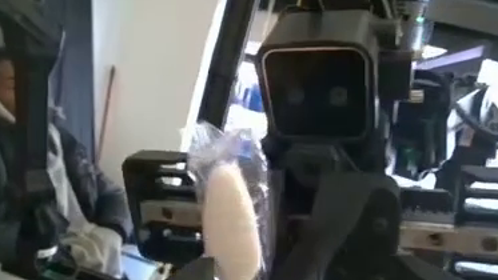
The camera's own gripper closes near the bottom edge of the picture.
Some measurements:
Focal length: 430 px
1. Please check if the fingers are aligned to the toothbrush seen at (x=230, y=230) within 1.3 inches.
Yes.
